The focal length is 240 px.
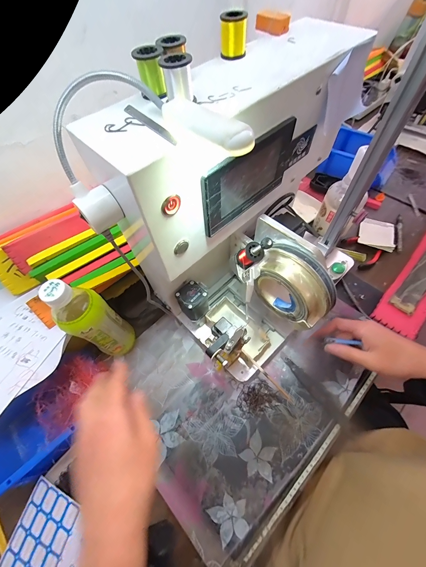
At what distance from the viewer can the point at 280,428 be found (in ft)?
1.250

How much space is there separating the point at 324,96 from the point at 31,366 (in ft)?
1.763

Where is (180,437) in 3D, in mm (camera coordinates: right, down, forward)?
(-53, 249, 380)

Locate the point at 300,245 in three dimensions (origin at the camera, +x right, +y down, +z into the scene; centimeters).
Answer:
(10.9, -4.8, 30.6)

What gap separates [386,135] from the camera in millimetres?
365

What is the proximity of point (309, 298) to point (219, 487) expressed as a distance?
30.5cm

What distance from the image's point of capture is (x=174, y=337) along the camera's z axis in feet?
1.549

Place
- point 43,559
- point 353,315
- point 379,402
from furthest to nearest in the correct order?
point 379,402
point 353,315
point 43,559

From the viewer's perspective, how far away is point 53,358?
1.193 feet

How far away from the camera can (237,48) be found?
0.261 m

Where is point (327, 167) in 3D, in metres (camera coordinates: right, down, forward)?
(0.297, -0.303, 0.637)

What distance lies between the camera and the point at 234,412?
0.396 meters

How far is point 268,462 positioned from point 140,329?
319 millimetres

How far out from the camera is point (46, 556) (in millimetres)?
306

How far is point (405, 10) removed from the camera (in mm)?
759

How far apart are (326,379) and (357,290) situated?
0.201 meters

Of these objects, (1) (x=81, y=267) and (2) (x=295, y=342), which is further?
(2) (x=295, y=342)

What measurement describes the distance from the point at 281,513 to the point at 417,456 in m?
0.193

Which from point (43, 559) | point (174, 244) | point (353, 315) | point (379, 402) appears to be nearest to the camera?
point (174, 244)

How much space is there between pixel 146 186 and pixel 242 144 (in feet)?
0.257

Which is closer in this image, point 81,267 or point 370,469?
point 370,469

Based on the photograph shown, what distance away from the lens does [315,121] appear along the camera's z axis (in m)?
0.309

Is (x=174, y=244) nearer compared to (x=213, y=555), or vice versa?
(x=174, y=244)
